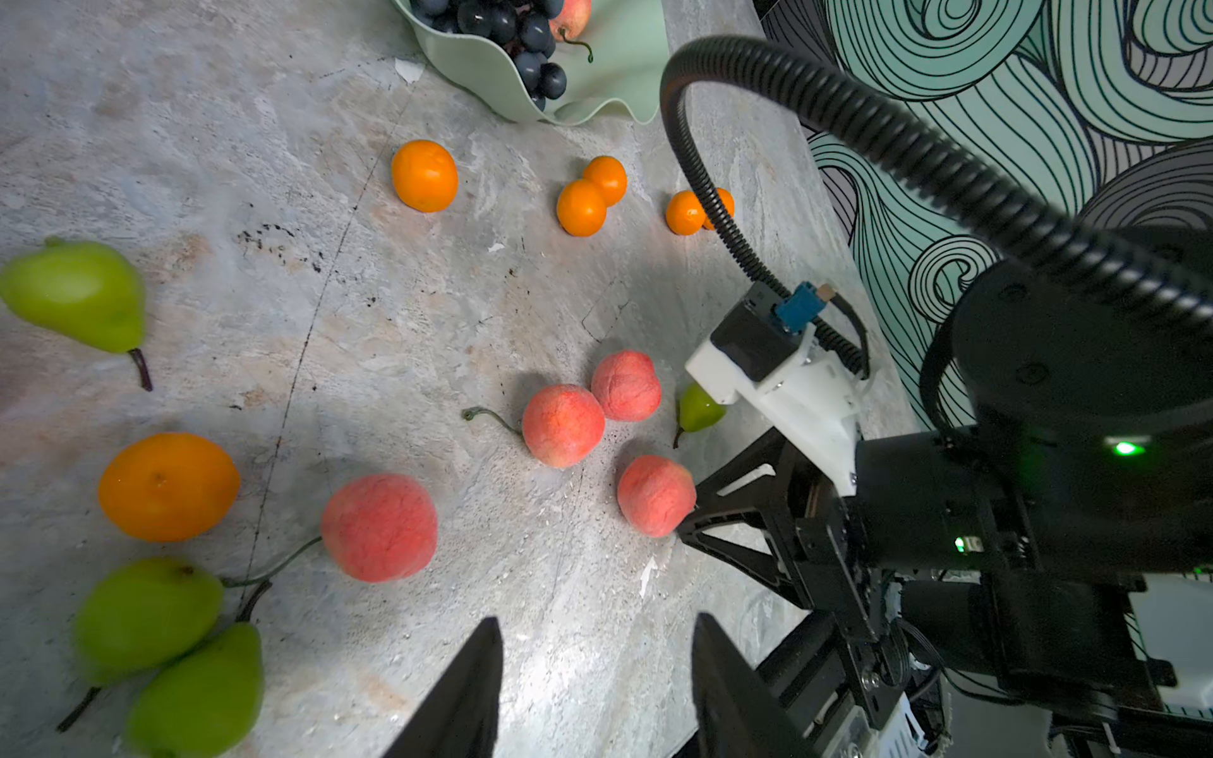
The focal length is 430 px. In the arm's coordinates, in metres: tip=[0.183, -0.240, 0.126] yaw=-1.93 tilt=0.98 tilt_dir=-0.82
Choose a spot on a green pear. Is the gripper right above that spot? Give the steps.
Green pear: pixel (196, 712)
Going straight down, the gripper lands at: (442, 604)
Offset right in the picture ≈ -0.073 m
Offset up in the picture ≈ -0.021 m
Picture right, in the arm's axes = (cos(yaw), sin(yaw)) = (cos(-1.93), sin(-1.93)) = (-0.352, -0.936)
Picture up, in the arm's axes = (-sin(yaw), cos(yaw)) = (0.936, -0.352)
Move = offset right * picture right + offset up * picture up = -0.073 * (-0.352, -0.936) + (-0.021) * (0.936, -0.352) = (0.006, 0.076) m
New position = tip + move = (0.183, -0.240) + (0.006, 0.076) = (0.189, -0.164) m
Distance to move = sqrt(0.006^2 + 0.076^2) = 0.076 m
Lined up (within 0.02 m)? 0.076 >= 0.02, so no
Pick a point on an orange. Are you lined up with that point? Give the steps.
Orange: pixel (170, 482)
Going straight down, the gripper lands at: (442, 604)
Offset right in the picture ≈ -0.094 m
Offset up in the picture ≈ 0.037 m
Picture right, in the arm's axes = (cos(yaw), sin(yaw)) = (cos(-1.93), sin(-1.93)) = (-0.352, -0.936)
Picture up, in the arm's axes = (-sin(yaw), cos(yaw)) = (0.936, -0.352)
Move = offset right * picture right + offset up * picture up = -0.094 * (-0.352, -0.936) + 0.037 * (0.936, -0.352) = (0.068, 0.075) m
New position = tip + move = (0.183, -0.240) + (0.068, 0.075) = (0.251, -0.165) m
Distance to move = sqrt(0.068^2 + 0.075^2) = 0.101 m
Lined up (within 0.02 m)? 0.101 >= 0.02, so no
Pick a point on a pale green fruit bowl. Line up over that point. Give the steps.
Pale green fruit bowl: pixel (625, 30)
Going straight down, the gripper lands at: (442, 604)
Offset right in the picture ≈ 0.075 m
Offset up in the picture ≈ 0.364 m
Picture right, in the arm's axes = (cos(yaw), sin(yaw)) = (cos(-1.93), sin(-1.93)) = (-0.352, -0.936)
Picture up, in the arm's axes = (-sin(yaw), cos(yaw)) = (0.936, -0.352)
Move = offset right * picture right + offset up * picture up = 0.075 * (-0.352, -0.936) + 0.364 * (0.936, -0.352) = (0.314, -0.198) m
New position = tip + move = (0.183, -0.240) + (0.314, -0.198) = (0.497, -0.438) m
Distance to move = sqrt(0.314^2 + (-0.198)^2) = 0.371 m
Already lined up (within 0.02 m)? 0.371 >= 0.02, so no
